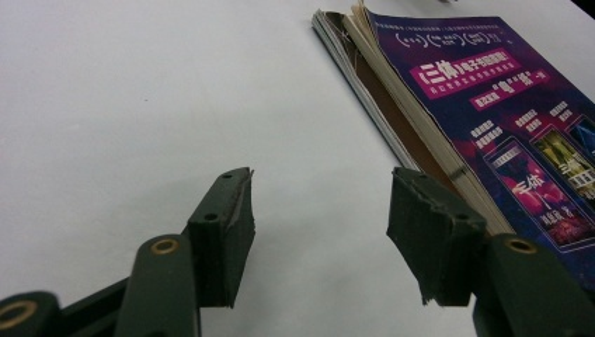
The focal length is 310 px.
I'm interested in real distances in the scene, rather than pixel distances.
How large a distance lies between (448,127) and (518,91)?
87mm

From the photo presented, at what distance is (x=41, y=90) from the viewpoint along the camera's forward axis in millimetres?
133

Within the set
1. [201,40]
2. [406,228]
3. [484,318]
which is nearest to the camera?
[484,318]

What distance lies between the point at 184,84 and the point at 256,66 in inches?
1.76

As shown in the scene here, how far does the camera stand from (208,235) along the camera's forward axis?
2.70 inches

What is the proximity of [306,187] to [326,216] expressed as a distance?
1.7 cm

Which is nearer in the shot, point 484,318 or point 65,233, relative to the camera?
point 484,318

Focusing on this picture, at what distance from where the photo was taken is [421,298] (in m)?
0.129

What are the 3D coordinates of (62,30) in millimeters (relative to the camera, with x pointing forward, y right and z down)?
(155, -121, -71)

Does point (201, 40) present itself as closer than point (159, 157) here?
No

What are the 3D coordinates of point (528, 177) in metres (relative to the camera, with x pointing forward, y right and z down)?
(0.164, 0.126, 0.005)

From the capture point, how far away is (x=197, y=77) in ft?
0.536

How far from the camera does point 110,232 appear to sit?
11.0cm

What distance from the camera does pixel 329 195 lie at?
14.6cm

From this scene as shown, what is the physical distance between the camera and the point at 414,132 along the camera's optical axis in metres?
0.174

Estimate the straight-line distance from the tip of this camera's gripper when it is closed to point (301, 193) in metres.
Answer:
0.030

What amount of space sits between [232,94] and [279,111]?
1.07 inches

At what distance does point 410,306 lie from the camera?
4.99 inches

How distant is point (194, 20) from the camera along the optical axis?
189 mm

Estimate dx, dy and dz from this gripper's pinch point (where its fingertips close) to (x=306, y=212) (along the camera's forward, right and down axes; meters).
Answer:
(0.024, -0.005, 0.012)

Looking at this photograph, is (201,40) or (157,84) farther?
(201,40)

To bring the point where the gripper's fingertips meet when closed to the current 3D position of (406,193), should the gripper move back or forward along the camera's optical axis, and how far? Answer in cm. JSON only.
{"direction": "back", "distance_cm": 2.4}

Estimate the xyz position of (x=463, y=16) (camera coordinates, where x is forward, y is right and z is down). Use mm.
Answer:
(321, 177, -162)

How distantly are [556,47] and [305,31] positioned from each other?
1.058ft

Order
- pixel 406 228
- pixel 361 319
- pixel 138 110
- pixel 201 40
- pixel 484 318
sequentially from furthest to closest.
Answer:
pixel 201 40
pixel 138 110
pixel 361 319
pixel 406 228
pixel 484 318

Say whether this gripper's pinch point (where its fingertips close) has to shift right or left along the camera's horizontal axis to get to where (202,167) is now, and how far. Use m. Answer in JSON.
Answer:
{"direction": "left", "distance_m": 0.051}

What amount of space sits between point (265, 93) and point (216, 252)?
119mm
